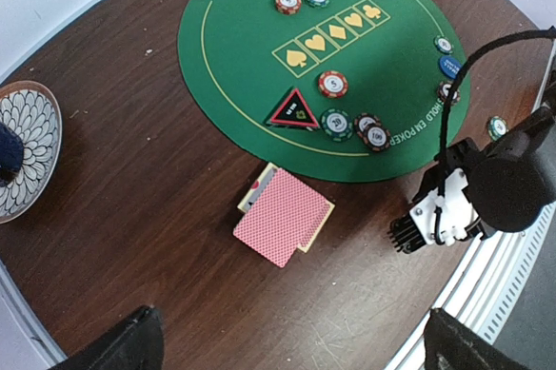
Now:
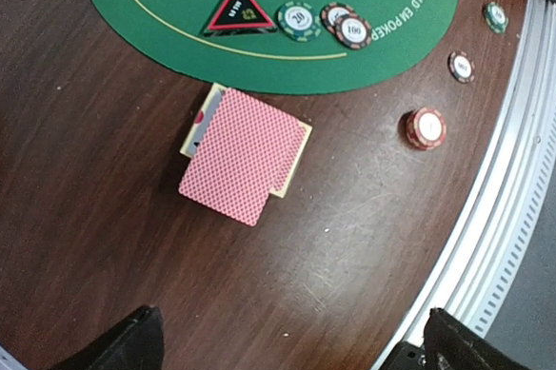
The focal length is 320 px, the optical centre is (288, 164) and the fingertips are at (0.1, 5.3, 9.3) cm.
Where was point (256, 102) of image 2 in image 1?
[298, 181]
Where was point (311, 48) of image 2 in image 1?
[343, 147]
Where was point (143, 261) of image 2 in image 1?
[190, 281]
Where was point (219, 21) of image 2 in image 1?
[278, 116]
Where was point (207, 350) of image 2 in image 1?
[223, 360]
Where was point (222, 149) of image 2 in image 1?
[269, 210]
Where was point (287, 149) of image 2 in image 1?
[314, 218]
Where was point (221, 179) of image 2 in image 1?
[264, 230]
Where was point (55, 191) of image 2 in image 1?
[131, 215]
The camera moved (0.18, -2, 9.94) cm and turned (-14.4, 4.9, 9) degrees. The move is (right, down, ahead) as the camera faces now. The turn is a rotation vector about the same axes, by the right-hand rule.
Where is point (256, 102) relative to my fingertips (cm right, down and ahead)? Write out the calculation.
Match in image 1: (298, 181)
Lens distortion: small
Corrected for the turn = (298, 181) rotated by (14.4, -4.9, -9) degrees = (267, 100)
Shift in x = 267 - 256 = 11 px
Pixels from centre = 267 - 288 = -21 px
Depth = (focal length * move right - pixels from centre * move ahead) / shift = (320 * 0.18 - (-21) * 9.94) / 11 = (57.6 - (-208.74)) / 11 = 266.34 / 11 = 24.2 cm
Right of the camera = (x - centre x) * depth / focal length = (256 - 288) * 24.2 / 320 = -2.4 cm
Down from the camera = (y - centre y) * depth / focal length = (102 - 164) * 24.2 / 320 = -4.7 cm
From the fingertips = (right, down, depth) - fingertips = (-2.4, -4.7, 24.2) - (0.1, 5.3, 9.3) = (-2.5, -10.0, 14.9) cm
Between the fingers? no
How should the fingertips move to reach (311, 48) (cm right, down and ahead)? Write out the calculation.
Match in image 1: (343, 147)
Lens distortion: too large to triangulate
Estimated depth ≈ 29.2 cm
Right of the camera ≈ 2.3 cm
Down from the camera ≈ -11.1 cm
From the fingertips = (right, down, depth) - fingertips = (2.3, -11.1, 29.2) - (0.1, 5.3, 9.3) = (2.2, -16.4, 19.9) cm
Between the fingers? no
